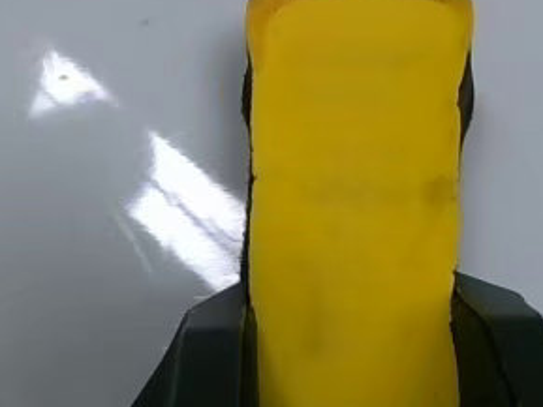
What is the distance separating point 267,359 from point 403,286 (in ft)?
0.06

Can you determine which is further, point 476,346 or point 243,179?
point 243,179

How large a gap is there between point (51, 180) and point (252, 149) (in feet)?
0.13

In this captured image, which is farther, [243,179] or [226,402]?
[243,179]

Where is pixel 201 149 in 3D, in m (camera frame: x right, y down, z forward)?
(-0.011, -0.009, 0.122)

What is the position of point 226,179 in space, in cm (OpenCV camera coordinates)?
(-0.7, -0.4, 12.1)

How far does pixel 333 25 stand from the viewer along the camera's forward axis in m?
0.10

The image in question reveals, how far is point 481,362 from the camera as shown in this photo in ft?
0.26

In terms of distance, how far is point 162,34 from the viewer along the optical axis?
5.11 inches

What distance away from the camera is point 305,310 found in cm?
9.1

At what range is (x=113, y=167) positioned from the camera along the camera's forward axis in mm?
122

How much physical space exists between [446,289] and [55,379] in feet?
0.19

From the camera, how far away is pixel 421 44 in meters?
0.10

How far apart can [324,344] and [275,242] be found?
1.4 cm

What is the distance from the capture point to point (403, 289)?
9.1cm

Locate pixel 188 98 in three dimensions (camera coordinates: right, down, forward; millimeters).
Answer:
(-14, -18, 125)

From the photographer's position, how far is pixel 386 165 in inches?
3.86

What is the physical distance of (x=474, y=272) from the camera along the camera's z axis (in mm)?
115

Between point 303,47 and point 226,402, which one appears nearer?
point 226,402

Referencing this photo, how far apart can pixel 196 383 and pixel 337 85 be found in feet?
0.16
